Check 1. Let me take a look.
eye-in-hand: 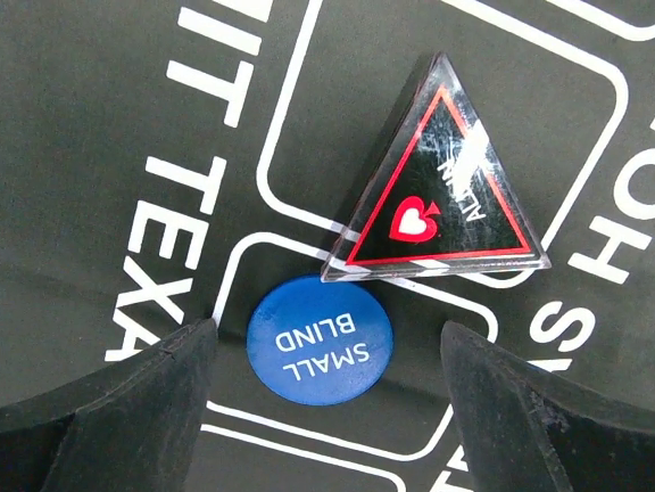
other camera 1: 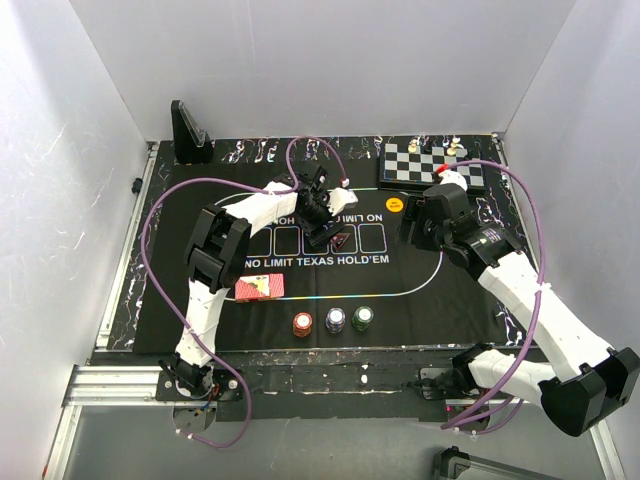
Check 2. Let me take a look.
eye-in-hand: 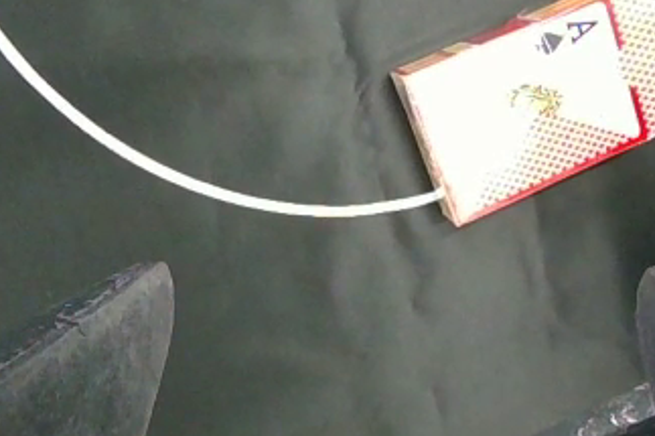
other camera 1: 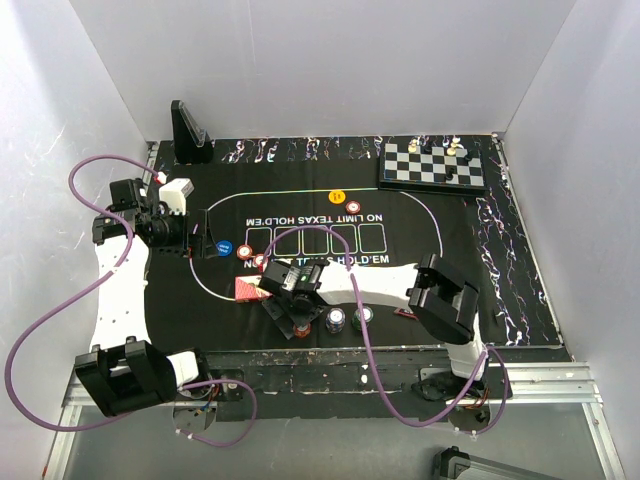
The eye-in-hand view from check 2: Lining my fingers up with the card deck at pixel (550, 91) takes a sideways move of 2.2 inches right.
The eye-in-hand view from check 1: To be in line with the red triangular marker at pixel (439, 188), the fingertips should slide 1.3 inches right.
